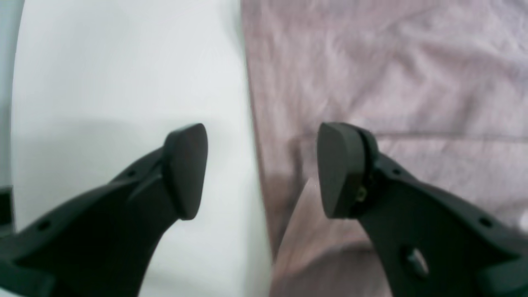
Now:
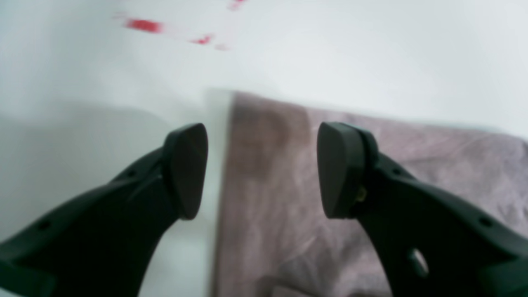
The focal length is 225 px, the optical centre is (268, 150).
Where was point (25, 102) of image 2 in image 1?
[102, 58]
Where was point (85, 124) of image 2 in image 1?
[144, 63]
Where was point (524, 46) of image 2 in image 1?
out of view
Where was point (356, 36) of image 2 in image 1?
out of view
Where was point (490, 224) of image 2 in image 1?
on the gripper
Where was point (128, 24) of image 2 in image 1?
out of view
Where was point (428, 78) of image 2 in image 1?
out of view
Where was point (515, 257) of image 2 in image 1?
on the gripper
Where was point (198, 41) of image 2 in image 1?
out of view
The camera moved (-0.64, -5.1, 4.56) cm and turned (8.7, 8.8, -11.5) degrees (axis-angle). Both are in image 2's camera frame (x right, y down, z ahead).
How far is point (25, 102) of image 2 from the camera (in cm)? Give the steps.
In image 1: (102, 58)
Lens distortion: too large to triangulate
Depth ≈ 13.4 cm
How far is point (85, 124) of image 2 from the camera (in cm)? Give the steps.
In image 1: (144, 63)
Lens distortion: small
Without the rotation = (144, 63) rotated by (-8.7, -8.8, 11.5) degrees = (122, 67)
Disparity in y = 67 - 124 = -57 px
Pixels from centre = 67 - 150 = -83 px
Depth = (focal length * move down - pixels from centre * move ahead) / disparity = (225 * (-5.1) - (-83) * 4.56) / (-57) = (-1147.5 - (-378.48)) / (-57) = -769.02 / (-57) = 13.5 cm
